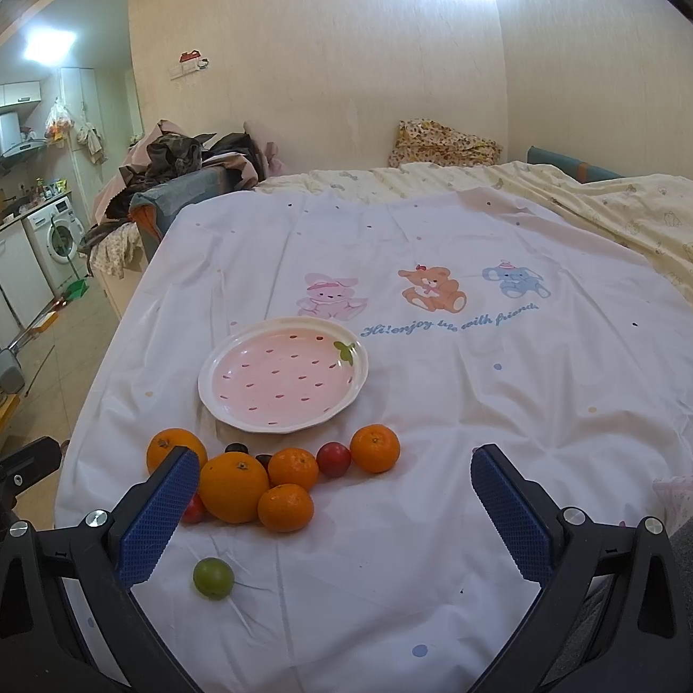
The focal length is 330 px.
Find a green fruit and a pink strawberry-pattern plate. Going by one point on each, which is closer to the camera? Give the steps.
Green fruit: at (214, 577), depth ≈ 18.1 cm
Pink strawberry-pattern plate: at (352, 381), depth ≈ 36.1 cm
Comparison: 18.1 < 36.1
Closer: green fruit
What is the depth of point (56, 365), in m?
1.312
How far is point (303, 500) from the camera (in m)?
0.232
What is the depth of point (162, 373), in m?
0.381
